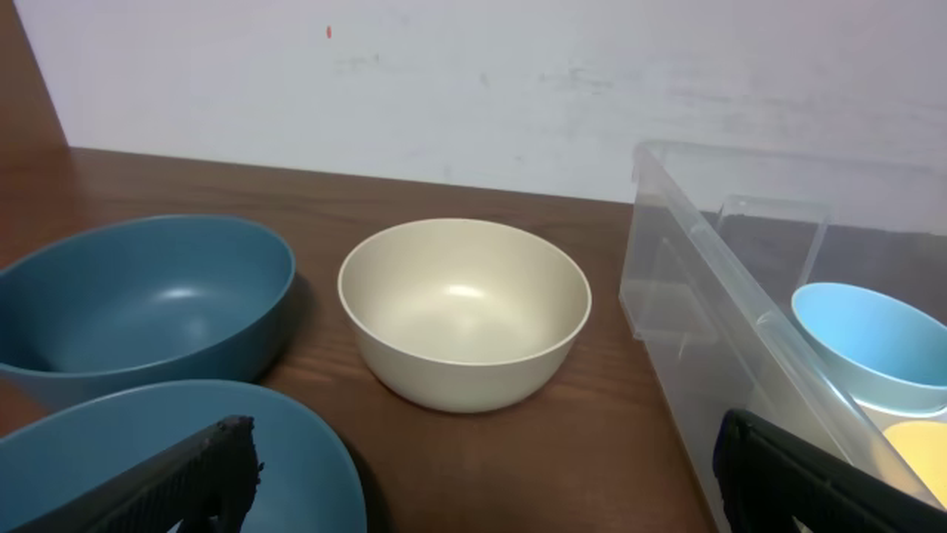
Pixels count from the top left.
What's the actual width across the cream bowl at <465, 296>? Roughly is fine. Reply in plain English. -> Roughly 16 cm.
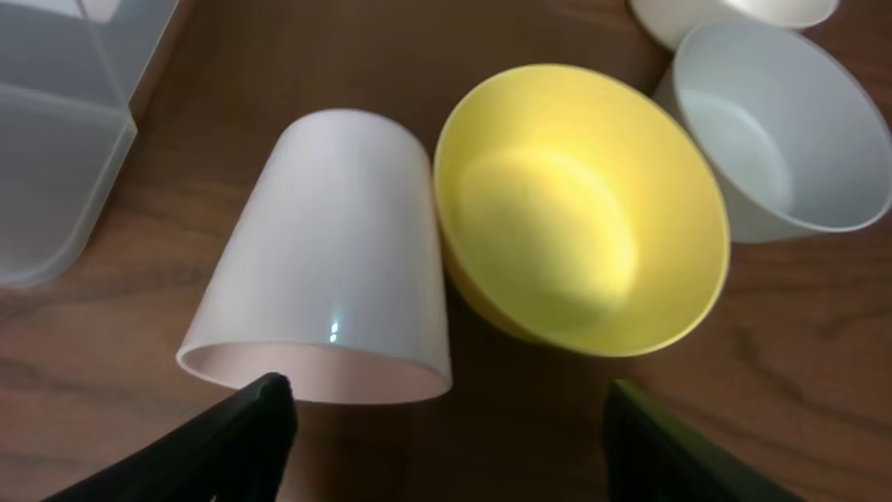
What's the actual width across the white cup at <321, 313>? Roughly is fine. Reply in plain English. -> Roughly 6 cm.
